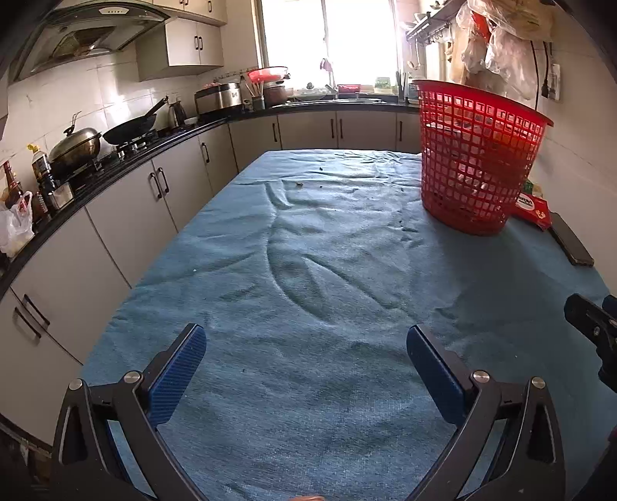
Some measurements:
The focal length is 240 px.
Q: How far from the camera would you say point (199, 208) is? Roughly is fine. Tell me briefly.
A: Approximately 1.22 metres.
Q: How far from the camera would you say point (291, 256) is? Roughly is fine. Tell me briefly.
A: Depth: 0.25 metres.
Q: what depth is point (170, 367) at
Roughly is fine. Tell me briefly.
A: The depth is 0.07 metres.
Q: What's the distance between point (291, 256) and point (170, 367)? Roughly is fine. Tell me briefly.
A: Estimated: 0.19 metres.
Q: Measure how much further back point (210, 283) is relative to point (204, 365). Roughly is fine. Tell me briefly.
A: Something like 0.07 metres.
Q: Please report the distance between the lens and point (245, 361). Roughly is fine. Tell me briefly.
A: Roughly 0.16 metres.
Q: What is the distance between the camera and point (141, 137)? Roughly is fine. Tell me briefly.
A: Point (141, 137) sits about 0.90 metres away.
